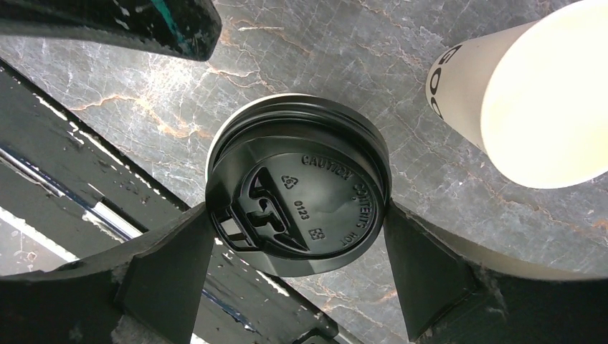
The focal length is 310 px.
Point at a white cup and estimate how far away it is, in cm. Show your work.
Location: (518, 82)
Edges: (516, 27), (516, 182)
Size in the image = 182 - 27 = 155 px
Actual size ≈ 7.6 cm
Distance from the camera = focal length * actual size / size in the image = 310 * 7.6 / 155 = 15.2 cm
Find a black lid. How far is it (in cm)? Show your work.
Location: (298, 193)
Edges: (207, 185), (389, 185)
Size in the image = 389 - 207 = 182 px
Actual size ≈ 7.8 cm
Distance from the camera = focal length * actual size / size in the image = 310 * 7.8 / 182 = 13.3 cm
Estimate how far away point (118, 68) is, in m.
0.246
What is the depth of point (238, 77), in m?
0.249
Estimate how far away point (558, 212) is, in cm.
29.4
